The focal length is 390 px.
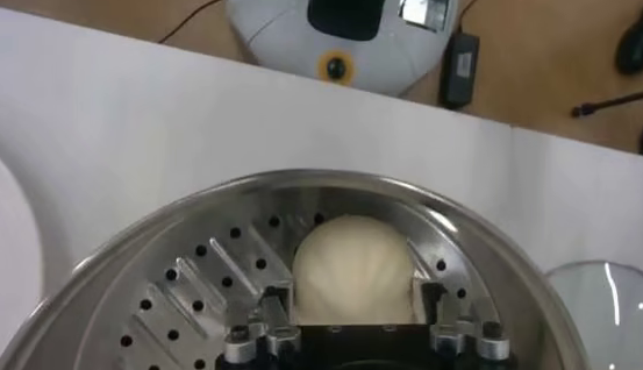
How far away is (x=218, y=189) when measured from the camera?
167mm

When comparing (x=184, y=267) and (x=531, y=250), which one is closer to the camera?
(x=184, y=267)

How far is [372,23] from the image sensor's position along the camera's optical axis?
886mm

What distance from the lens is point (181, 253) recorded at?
23.3 centimetres

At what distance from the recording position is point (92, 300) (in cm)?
20.9

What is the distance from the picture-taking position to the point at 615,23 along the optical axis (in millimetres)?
1303

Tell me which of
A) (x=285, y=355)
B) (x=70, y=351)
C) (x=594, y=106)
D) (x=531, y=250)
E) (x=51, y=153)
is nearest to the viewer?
(x=285, y=355)

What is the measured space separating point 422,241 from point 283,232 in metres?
0.09

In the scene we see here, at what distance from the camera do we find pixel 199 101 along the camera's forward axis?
0.38 meters

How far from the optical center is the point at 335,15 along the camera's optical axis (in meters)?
0.88

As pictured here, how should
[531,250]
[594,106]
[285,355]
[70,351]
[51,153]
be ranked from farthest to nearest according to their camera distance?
[594,106] → [531,250] → [51,153] → [70,351] → [285,355]

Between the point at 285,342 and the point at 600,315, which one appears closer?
the point at 285,342

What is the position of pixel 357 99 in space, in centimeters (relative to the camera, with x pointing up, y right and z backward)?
(8.8, 3.8, -40.1)

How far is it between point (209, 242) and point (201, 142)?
0.549 feet

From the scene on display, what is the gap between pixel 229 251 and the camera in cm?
23.7

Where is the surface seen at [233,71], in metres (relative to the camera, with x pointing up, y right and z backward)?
(0.110, -0.086, -0.383)

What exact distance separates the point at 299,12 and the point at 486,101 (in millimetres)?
673

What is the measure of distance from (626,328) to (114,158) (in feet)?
1.94

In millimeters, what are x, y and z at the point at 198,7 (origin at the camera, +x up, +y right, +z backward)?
(504, -350, -1127)

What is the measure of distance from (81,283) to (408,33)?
0.94 metres

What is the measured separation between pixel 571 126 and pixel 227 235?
1.39 m

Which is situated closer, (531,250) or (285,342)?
(285,342)

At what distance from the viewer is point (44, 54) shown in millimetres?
360
